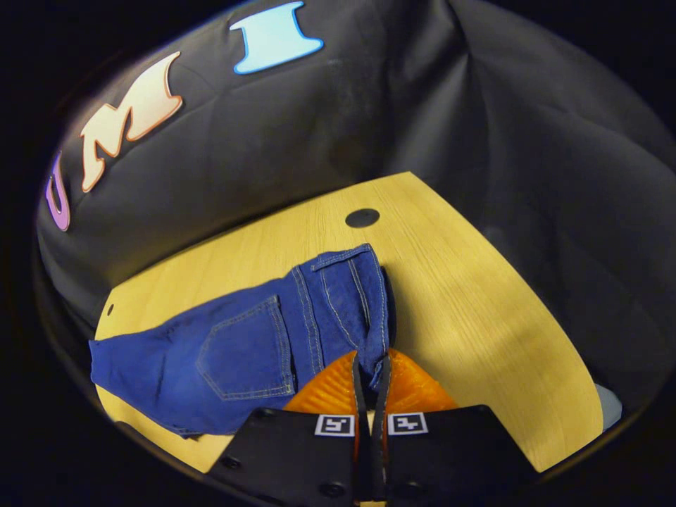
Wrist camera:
the spot at column 390, row 205 camera depth: 36.3 centimeters.
the spot at column 493, row 256 depth: 21.8 centimeters.
measured depth of the spot at column 220, row 203: 40.5 centimeters.
the spot at column 483, row 281 depth: 20.0 centimeters.
the spot at column 396, row 365 or the spot at column 348, row 280 farther away: The spot at column 348, row 280.
